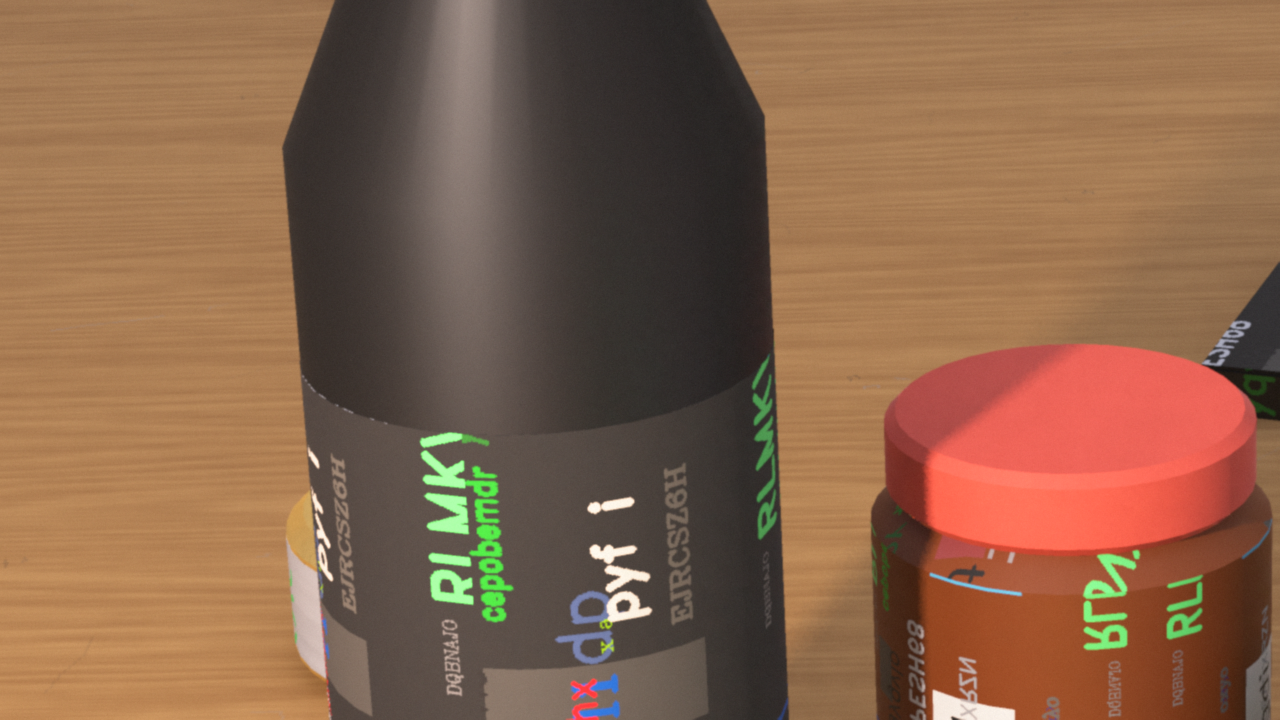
Pixel <240, 177> appears at a camera distance of 48.0 in.
A string stretched from pixel <706, 211> to the jar @ <1072, 542> would measure 4.2 in.
As for pixel <1154, 618> and pixel <1016, 338>, the farther away is pixel <1016, 338>.
